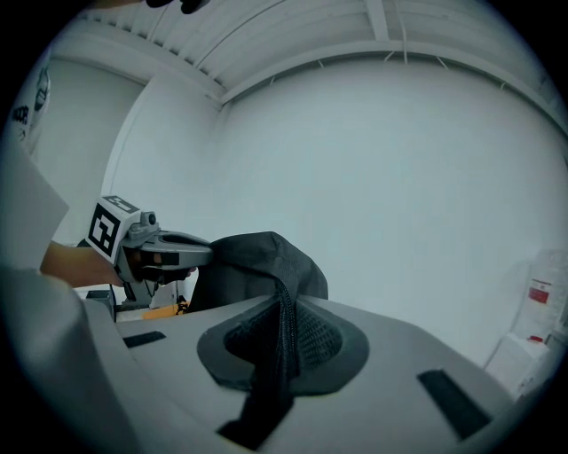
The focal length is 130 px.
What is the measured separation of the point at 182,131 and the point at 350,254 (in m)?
2.176

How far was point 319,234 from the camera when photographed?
0.796 meters

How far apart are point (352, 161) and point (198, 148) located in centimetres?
181.1

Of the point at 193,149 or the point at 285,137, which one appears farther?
the point at 193,149

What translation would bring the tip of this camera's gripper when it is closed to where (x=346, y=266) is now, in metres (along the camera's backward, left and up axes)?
(-0.596, -0.355, -0.169)

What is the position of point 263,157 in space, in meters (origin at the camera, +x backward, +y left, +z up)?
(-1.069, 0.186, 0.600)

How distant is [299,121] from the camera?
93.3 cm

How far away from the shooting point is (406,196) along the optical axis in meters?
0.568

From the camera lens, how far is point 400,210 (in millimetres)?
583

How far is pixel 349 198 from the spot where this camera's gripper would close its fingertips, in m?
0.763

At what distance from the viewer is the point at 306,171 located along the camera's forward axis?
87.1 cm

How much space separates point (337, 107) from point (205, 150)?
1.694 meters

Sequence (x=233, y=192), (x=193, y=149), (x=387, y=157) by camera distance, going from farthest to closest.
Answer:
(x=193, y=149), (x=233, y=192), (x=387, y=157)

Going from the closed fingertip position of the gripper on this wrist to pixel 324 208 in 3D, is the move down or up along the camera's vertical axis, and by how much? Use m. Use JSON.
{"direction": "up", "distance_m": 0.165}

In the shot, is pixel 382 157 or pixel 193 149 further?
pixel 193 149

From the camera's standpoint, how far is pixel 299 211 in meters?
0.871

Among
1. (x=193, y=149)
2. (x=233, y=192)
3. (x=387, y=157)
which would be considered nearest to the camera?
(x=387, y=157)

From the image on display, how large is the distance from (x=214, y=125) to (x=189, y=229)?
4.933ft

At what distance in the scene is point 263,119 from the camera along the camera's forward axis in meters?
1.136

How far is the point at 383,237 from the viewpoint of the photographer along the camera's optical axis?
62.0 cm

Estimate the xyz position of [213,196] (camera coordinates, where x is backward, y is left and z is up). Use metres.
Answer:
(-1.351, 0.781, 0.337)

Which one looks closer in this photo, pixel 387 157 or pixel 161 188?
pixel 387 157

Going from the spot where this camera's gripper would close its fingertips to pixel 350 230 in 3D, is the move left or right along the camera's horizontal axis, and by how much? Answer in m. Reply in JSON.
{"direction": "right", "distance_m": 0.375}

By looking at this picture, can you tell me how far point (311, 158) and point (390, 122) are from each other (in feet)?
1.945

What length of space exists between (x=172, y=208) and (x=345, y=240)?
6.016ft

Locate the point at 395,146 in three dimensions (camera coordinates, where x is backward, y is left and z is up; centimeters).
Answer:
(-59.7, -66.2, 48.3)

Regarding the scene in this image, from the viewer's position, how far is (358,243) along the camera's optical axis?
0.683m
